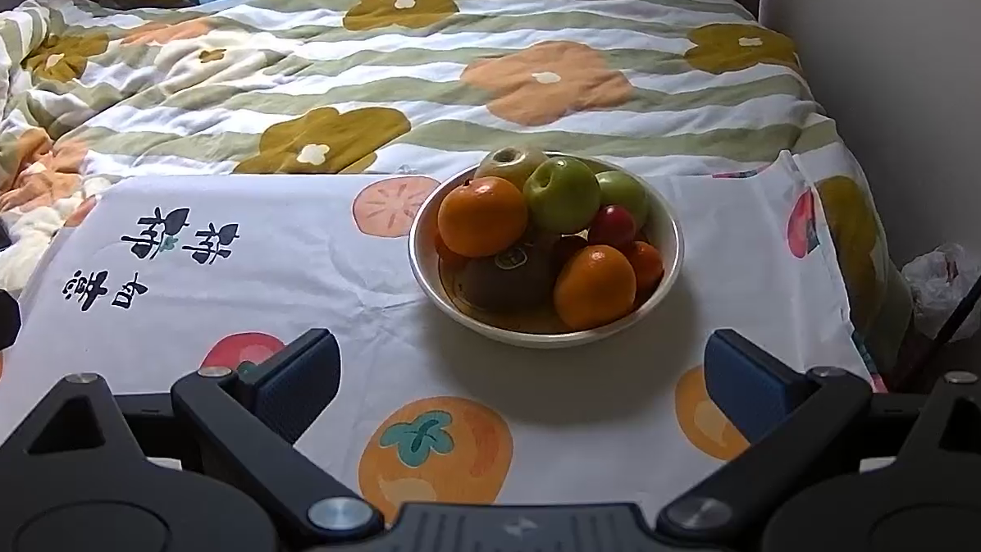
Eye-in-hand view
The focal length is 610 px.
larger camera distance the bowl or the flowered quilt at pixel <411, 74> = The flowered quilt
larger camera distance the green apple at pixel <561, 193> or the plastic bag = The plastic bag
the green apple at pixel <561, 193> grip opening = 5.0 centimeters
